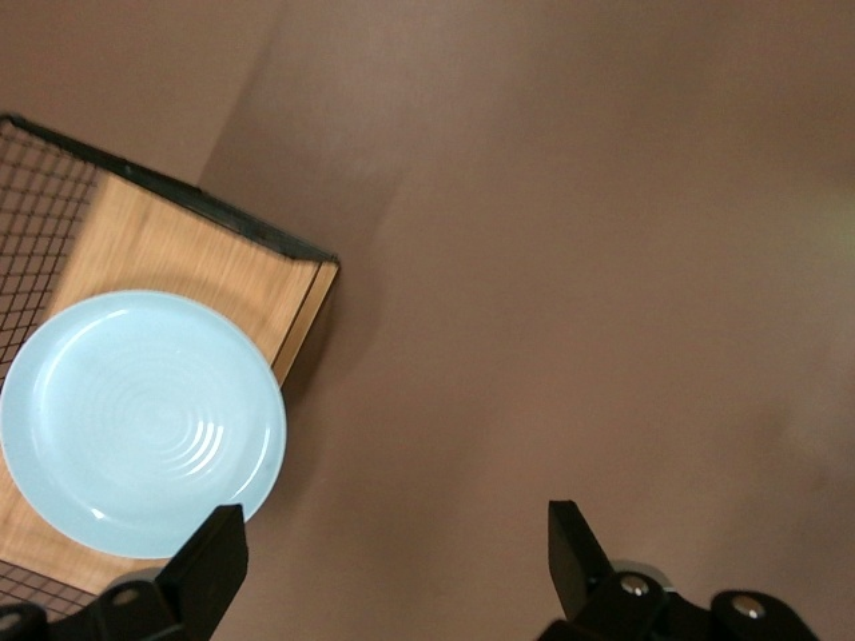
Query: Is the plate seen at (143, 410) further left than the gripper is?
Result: Yep.
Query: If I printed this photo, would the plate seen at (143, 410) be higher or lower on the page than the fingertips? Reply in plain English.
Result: In the photo, the plate seen at (143, 410) appears higher than the fingertips.
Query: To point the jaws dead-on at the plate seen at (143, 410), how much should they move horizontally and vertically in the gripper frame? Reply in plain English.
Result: The alignment correction needed for the plate seen at (143, 410) in the gripper's own frame is 183 millimeters left and 22 millimeters down.
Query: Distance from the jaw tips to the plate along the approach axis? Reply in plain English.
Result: The fingertips would draw even with the plate after a forward move of 186 millimeters.
